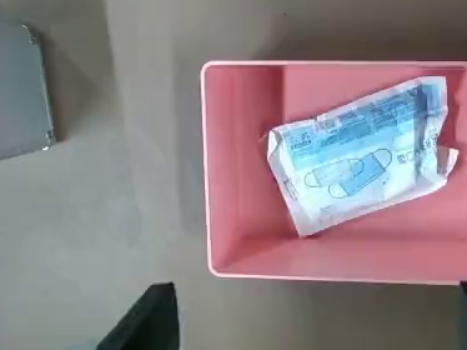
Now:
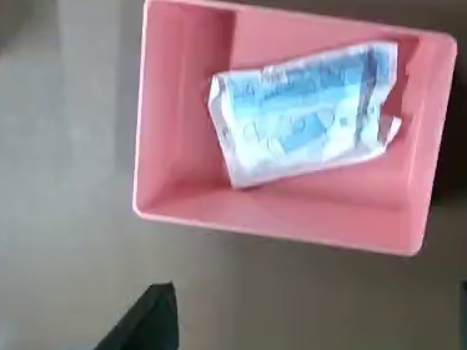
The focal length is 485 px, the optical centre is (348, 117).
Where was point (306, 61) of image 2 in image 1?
[357, 105]
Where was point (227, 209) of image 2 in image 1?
[298, 259]
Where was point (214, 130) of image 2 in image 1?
[275, 183]
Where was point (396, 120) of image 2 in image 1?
[453, 151]
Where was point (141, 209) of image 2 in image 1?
[216, 268]
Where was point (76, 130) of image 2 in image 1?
[144, 199]
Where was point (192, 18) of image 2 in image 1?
[244, 78]
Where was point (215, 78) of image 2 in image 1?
[271, 132]
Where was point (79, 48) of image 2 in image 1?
[139, 120]
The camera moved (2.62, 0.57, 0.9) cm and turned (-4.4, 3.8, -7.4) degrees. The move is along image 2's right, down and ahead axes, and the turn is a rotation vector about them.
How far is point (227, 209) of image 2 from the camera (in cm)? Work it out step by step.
In image 1: (298, 259)
Lens distortion: small
Corrected for the turn = (298, 259) rotated by (4.4, -3.8, 7.4) degrees = (251, 211)
Shift in x = 251 - 227 = 24 px
Pixels from centre = 251 - 348 = -97 px
Depth = (focal length * move right - pixels from centre * move ahead) / shift = (485 * 2.62 - (-97) * 0.9) / 24 = (1270.7 - (-87.3)) / 24 = 1358 / 24 = 56.6 cm
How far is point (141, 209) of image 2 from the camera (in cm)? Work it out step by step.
In image 1: (216, 268)
Lens distortion: small
Corrected for the turn = (216, 268) rotated by (4.4, -3.8, 7.4) degrees = (168, 211)
Shift in x = 168 - 141 = 27 px
Pixels from centre = 168 - 348 = -180 px
Depth = (focal length * move right - pixels from centre * move ahead) / shift = (485 * 2.62 - (-180) * 0.9) / 27 = (1270.7 - (-162)) / 27 = 1432.7 / 27 = 53.1 cm
